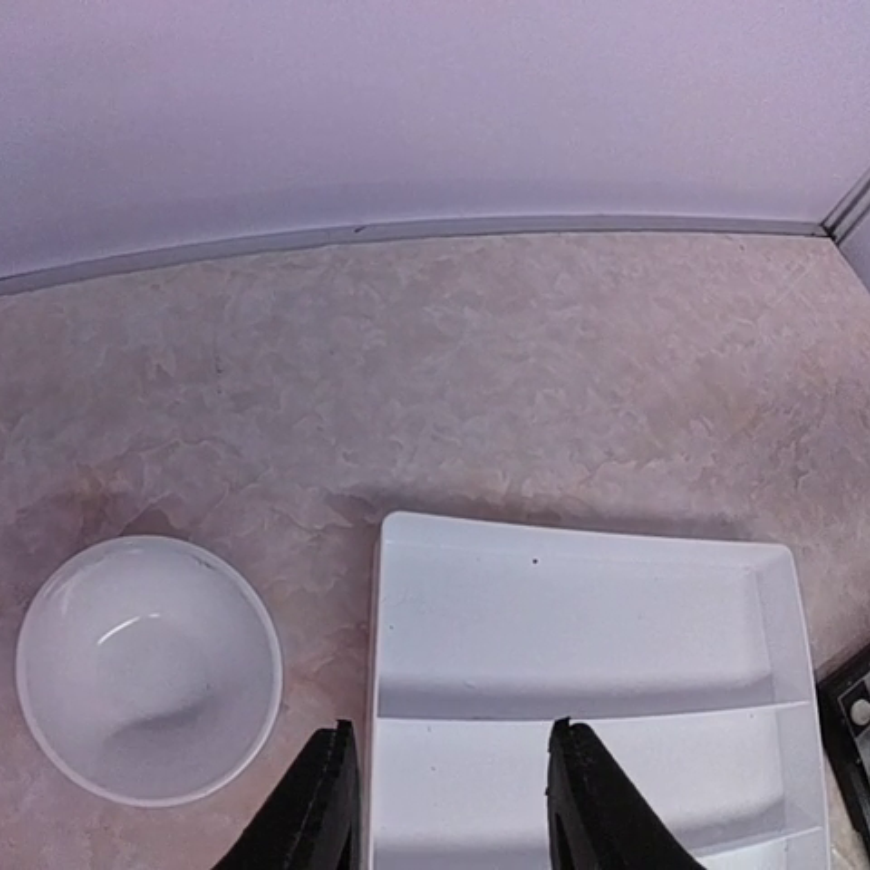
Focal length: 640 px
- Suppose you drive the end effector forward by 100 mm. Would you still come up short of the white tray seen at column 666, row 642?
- yep
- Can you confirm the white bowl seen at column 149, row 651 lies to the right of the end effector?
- nope
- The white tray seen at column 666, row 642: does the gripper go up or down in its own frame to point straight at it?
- down
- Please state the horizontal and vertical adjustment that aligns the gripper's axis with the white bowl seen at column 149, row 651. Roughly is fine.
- left by 0.14 m; down by 0.12 m
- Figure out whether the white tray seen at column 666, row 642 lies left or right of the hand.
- right
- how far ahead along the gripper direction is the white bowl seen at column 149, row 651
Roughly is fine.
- 0.14 m
